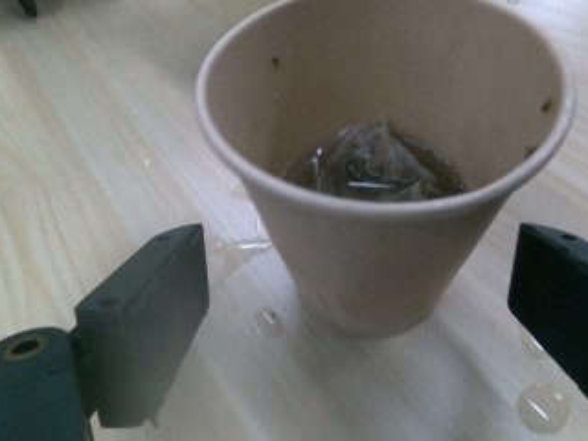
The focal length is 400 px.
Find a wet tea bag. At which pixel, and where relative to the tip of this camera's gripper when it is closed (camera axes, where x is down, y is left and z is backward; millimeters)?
(372, 166), offset (-23, -7, -10)

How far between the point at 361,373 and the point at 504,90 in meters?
0.089

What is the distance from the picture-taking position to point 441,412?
0.368 ft

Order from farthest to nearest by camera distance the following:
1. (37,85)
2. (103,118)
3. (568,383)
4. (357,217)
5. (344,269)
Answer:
1. (37,85)
2. (103,118)
3. (568,383)
4. (344,269)
5. (357,217)

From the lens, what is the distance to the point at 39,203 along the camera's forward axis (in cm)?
18.5

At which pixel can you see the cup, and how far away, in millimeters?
(375, 276), 81 millimeters

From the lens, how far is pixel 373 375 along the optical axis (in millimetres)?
121

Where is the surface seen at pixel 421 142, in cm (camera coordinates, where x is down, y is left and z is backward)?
(-2.4, -4.0, -12.3)

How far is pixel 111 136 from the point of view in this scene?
0.679 ft

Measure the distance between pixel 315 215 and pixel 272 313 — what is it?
0.269ft

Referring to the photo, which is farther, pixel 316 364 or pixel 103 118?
pixel 103 118

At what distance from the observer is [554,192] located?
0.152 meters

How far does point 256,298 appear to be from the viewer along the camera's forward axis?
0.142 meters

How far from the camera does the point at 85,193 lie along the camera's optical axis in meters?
0.185

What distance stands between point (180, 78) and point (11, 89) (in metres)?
0.103

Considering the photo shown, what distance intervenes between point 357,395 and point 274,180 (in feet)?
0.275

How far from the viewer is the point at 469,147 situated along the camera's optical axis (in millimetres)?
109

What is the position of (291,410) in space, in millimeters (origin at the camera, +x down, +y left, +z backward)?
(57, 1, -119)

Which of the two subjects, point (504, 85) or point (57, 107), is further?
point (57, 107)
